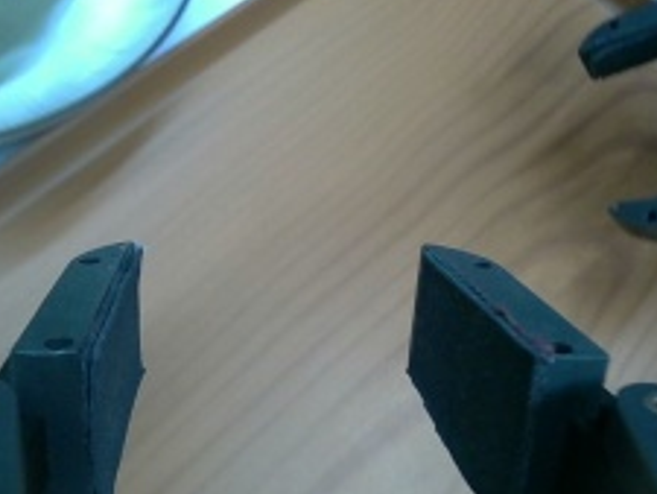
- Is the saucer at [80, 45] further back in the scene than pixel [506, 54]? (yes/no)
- No.
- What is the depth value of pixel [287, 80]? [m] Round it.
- 0.22 meters.
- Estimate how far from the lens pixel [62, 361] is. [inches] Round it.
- 3 inches.
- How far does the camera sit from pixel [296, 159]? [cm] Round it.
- 21 centimeters.
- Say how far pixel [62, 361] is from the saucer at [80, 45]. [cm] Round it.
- 15 centimeters.
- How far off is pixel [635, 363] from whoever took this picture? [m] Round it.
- 0.23 meters.
